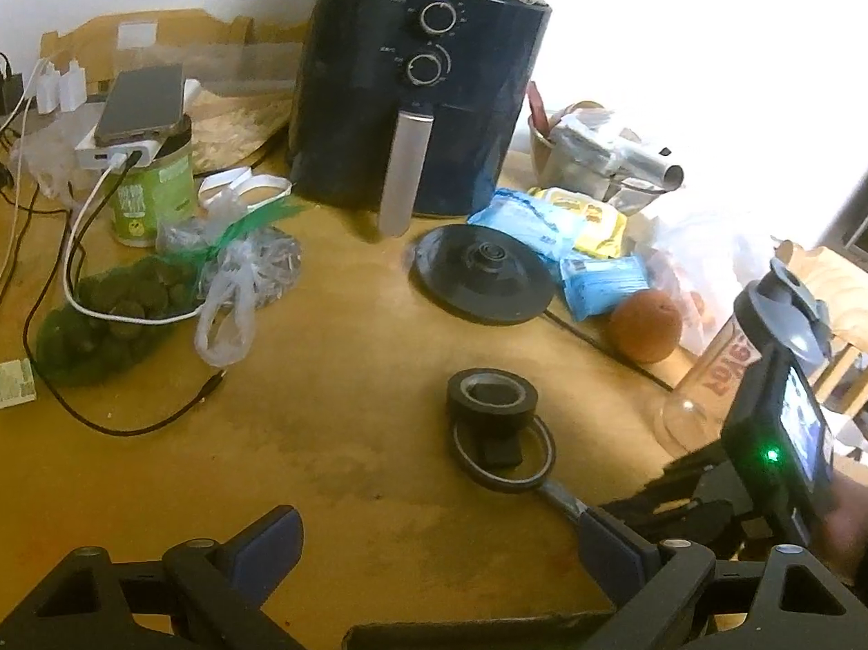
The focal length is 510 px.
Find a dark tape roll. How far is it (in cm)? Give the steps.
Pixel: (496, 402)
Opposite edges: (446, 396), (536, 406)
Span in pixels = sqrt((536 - 446)^2 + (406 - 396)^2) = 91 px
Actual span: about 7.0 cm
Depth = focal length * actual span / span in pixels = 510 * 7.0 / 91 = 39.2 cm
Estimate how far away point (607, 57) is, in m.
0.73
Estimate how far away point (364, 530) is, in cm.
34.7
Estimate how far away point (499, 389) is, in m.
0.42
